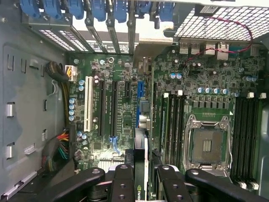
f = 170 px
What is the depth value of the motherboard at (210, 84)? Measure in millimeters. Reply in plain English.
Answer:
The camera sees the motherboard at (210, 84) at a depth of 272 millimeters.
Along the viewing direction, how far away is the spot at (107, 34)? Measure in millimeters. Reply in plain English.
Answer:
The range from the camera to the spot at (107, 34) is 180 millimeters.
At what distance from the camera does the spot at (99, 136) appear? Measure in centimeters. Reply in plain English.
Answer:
In this image, the depth of the spot at (99, 136) is roughly 26.8 centimeters.
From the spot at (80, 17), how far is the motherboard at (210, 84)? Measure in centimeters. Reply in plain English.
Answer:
The Euclidean distance from the spot at (80, 17) to the motherboard at (210, 84) measures 21.8 centimeters.
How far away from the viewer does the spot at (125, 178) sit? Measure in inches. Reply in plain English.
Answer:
The depth of the spot at (125, 178) is 3.6 inches.
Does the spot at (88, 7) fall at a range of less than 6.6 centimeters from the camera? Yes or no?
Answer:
No.
